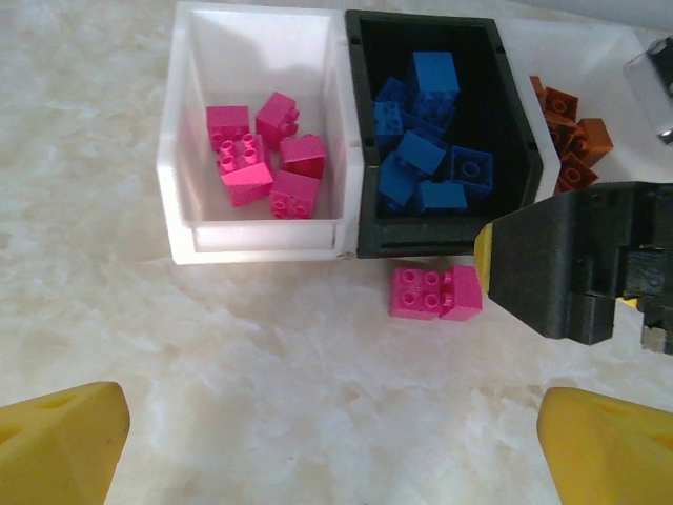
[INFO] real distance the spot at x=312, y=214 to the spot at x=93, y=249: 6 in
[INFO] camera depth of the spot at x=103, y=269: 11 in
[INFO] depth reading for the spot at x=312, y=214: 12 in
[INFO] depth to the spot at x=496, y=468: 11 in
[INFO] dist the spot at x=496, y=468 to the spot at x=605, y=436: 9 in
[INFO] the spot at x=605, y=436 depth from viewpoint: 3 in
